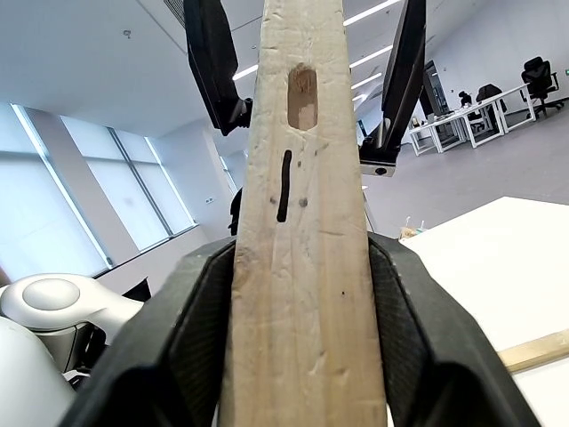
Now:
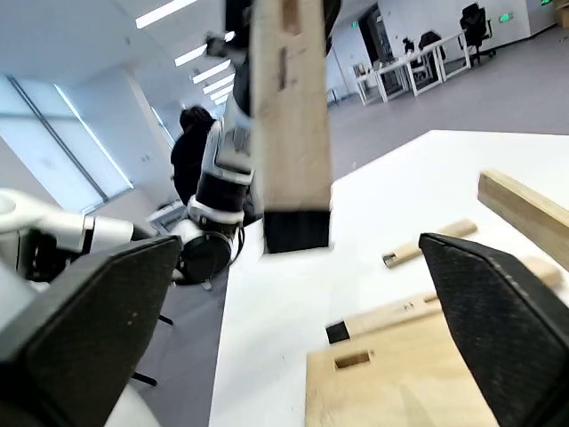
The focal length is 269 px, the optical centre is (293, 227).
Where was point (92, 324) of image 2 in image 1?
on the gripper
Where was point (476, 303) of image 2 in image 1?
on the gripper
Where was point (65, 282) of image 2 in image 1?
on the gripper
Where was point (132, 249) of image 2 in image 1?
on the gripper
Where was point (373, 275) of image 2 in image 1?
hidden
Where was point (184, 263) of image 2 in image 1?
hidden
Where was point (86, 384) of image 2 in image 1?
on the gripper
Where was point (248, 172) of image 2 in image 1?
hidden
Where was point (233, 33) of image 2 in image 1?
moved
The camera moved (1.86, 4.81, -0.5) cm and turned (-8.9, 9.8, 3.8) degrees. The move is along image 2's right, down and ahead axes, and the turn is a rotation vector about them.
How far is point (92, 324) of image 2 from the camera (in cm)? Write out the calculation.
In image 1: it moves with the camera, so can't triangulate
Estimated depth ≈ 6.0 cm
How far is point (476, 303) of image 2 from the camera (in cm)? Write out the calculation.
In image 1: it moves with the camera, so can't triangulate
Estimated depth ≈ 7.0 cm
